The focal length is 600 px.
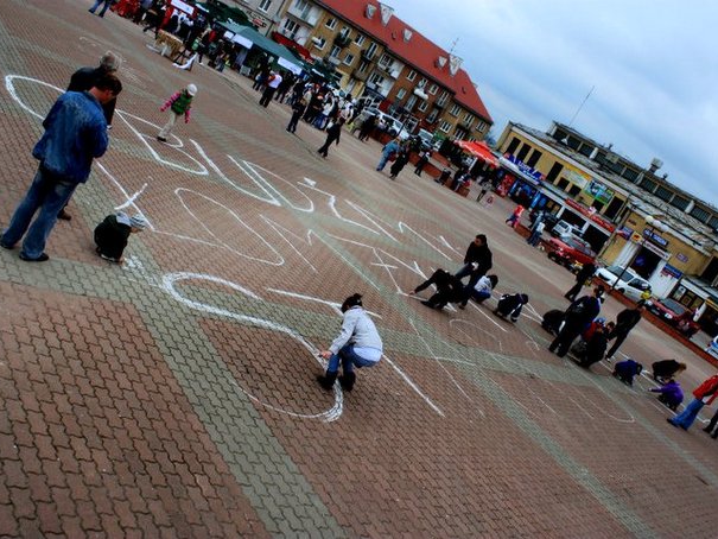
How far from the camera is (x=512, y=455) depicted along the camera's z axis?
30.5 ft

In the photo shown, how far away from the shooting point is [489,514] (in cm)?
746

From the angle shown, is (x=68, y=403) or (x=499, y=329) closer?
(x=68, y=403)

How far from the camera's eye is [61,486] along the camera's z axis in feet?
15.2

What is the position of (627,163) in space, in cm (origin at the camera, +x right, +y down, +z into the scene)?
(3009, -1192, 6749)

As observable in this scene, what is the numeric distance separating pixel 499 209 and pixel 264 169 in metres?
31.6

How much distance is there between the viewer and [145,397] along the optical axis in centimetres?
614

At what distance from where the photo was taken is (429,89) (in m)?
79.3

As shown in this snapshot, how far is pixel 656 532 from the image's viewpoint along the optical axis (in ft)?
31.3

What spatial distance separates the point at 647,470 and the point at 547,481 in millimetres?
3914

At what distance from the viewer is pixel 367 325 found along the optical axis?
823 cm

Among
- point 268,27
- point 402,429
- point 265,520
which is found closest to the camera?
point 265,520

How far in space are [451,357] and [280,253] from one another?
3950mm

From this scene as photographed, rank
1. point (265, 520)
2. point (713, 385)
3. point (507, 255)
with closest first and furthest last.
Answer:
point (265, 520), point (713, 385), point (507, 255)

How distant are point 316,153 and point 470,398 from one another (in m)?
15.6

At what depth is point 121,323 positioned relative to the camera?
712 cm

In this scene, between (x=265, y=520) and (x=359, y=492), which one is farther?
(x=359, y=492)

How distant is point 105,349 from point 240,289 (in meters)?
3.21

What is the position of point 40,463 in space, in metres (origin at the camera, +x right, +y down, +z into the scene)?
(-2.47, 1.51, 4.72)

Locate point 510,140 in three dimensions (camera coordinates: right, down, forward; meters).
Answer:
(17.69, -15.00, 70.19)

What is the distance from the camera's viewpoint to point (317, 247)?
45.0ft

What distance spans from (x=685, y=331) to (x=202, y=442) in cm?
3607

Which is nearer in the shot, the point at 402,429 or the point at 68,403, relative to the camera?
the point at 68,403
